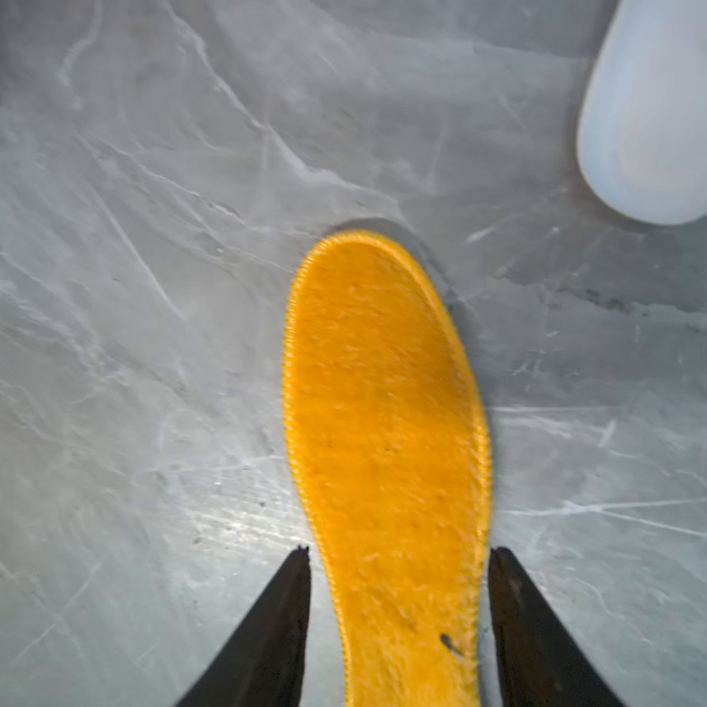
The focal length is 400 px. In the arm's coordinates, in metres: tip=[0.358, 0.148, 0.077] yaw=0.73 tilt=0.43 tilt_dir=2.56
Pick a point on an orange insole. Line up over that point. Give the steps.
Orange insole: at (382, 406)
Spot straight below the gripper: (420, 476)
Error right in the picture: about -0.015 m
Error up in the picture: about 0.025 m
Picture right, in the arm's axes = (cos(yaw), sin(yaw)) = (cos(0.73), sin(0.73)) = (0.745, 0.667)
Picture up, in the arm's axes = (-sin(yaw), cos(yaw)) = (-0.667, 0.745)
Move = error right * picture right + error up * picture up = -0.015 * (0.745, 0.667) + 0.025 * (-0.667, 0.745) = (-0.028, 0.009) m
Target = tip + move = (0.358, 0.148) + (-0.028, 0.009) = (0.330, 0.157) m
Length of the move = sqrt((-0.028)^2 + 0.009^2) = 0.029 m
Lined up before moving (within 0.02 m)? 0.029 >= 0.02, so no
